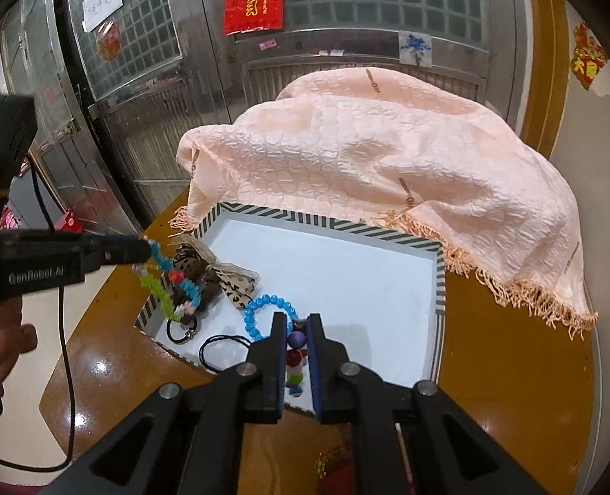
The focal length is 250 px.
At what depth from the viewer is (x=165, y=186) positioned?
3.418 ft

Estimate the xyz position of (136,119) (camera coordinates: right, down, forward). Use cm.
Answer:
(-68.8, -54.5, 76.4)

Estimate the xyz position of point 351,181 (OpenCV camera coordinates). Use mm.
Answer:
(69, -97, 355)

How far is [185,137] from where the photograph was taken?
40.7 centimetres

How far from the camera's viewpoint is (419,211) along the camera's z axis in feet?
1.138

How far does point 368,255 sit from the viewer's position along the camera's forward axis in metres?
0.323

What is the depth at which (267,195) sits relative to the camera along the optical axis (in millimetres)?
428

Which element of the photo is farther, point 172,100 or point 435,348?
point 172,100

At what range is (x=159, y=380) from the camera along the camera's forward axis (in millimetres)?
227

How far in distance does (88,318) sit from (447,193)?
592mm

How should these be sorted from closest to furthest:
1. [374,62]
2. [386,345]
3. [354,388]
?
[354,388]
[386,345]
[374,62]

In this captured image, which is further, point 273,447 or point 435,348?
point 435,348

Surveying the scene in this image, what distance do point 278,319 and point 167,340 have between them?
22.7 cm

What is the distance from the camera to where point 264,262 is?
32.8 cm

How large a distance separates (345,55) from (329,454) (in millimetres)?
709

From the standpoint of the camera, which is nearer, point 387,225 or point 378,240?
point 378,240

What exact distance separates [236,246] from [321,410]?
309mm

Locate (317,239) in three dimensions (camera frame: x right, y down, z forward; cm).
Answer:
(1.7, -1.2, 34.8)

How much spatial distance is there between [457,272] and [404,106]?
11.84 inches

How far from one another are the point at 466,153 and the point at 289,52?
0.487 m

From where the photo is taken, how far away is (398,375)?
0.721 ft

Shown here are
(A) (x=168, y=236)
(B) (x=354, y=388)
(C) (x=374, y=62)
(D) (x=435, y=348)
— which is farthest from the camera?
(C) (x=374, y=62)

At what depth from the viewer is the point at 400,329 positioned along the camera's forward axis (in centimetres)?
25.3
